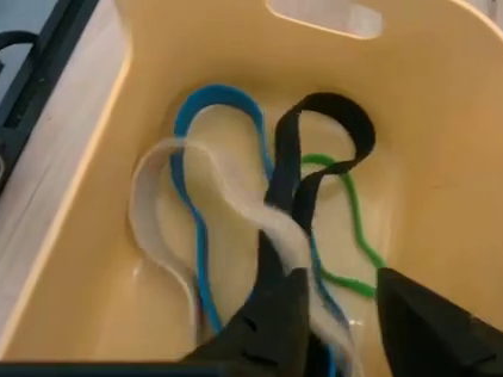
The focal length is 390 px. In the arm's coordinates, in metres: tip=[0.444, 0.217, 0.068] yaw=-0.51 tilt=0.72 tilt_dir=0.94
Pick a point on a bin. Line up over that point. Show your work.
Bin: at (469, 179)
Where the gripper would land: (317, 305)
Gap right in the image ≈ 0.054 m
Gap up in the image ≈ 0.043 m
Image right, in the arm's axes = (cos(yaw), sin(yaw)) = (cos(-0.51), sin(-0.51)) = (0.873, -0.488)
Image up, in the arm's axes = (-sin(yaw), cos(yaw)) = (0.488, 0.873)
Move = gap right × image right + gap up × image up = 0.054 × (0.873, -0.488) + 0.043 × (0.488, 0.873) = (0.068, 0.011) m
Target = tip + move = (0.444, 0.217) + (0.068, 0.011) = (0.512, 0.228) m
Distance to move = √(0.068² + 0.011²) = 0.069 m
Lined up before the move (within 0.02 m)? 0.069 ≥ 0.02, so no
